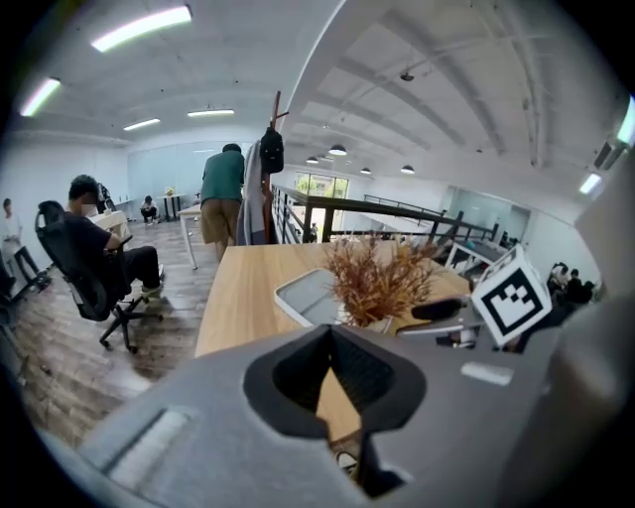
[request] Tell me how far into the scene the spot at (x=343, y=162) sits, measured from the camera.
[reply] approx. 22.3 ft
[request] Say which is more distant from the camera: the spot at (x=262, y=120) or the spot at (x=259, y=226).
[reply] the spot at (x=262, y=120)
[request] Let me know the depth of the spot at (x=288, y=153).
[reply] approx. 18.9 ft
